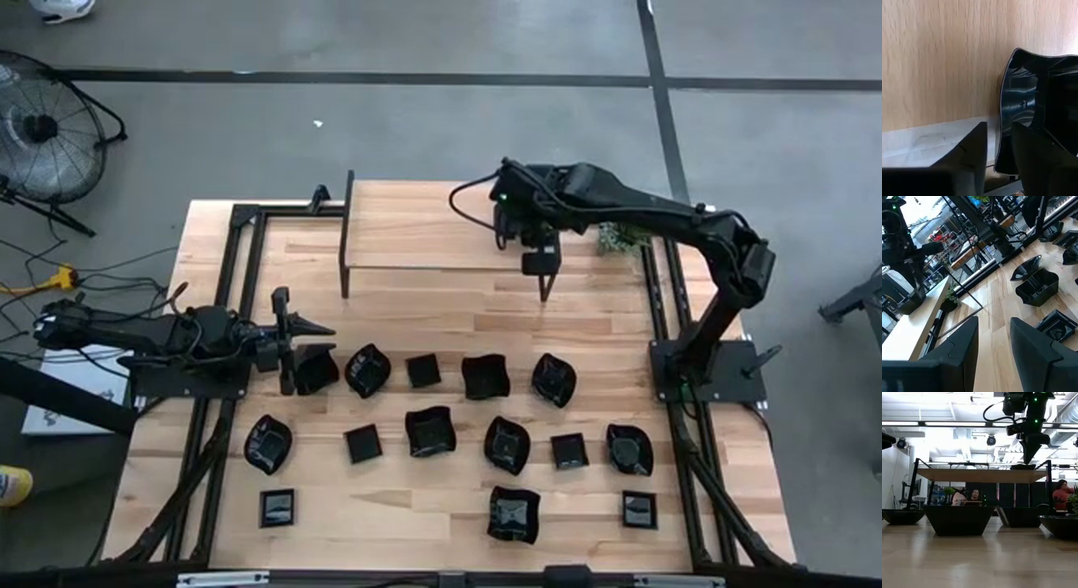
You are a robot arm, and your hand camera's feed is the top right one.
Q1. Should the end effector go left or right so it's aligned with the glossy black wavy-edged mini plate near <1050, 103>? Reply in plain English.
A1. My answer: right.

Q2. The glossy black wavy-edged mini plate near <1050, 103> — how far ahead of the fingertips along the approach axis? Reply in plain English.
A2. 4.3 cm forward.

